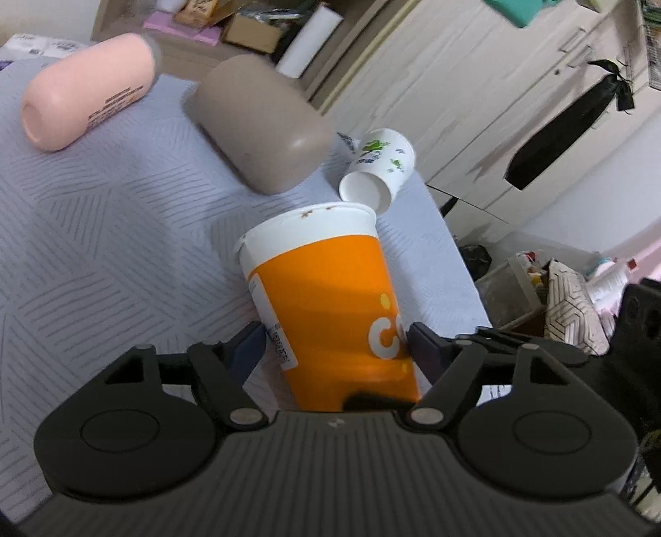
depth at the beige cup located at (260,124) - 19.6 cm
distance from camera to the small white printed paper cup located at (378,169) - 27.3 cm
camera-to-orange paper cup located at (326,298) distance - 13.7 cm
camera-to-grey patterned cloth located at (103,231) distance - 14.3 cm
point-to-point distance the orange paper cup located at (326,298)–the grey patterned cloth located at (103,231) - 13.6 cm
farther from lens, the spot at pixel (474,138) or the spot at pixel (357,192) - The spot at pixel (474,138)
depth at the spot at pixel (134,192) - 16.9 cm
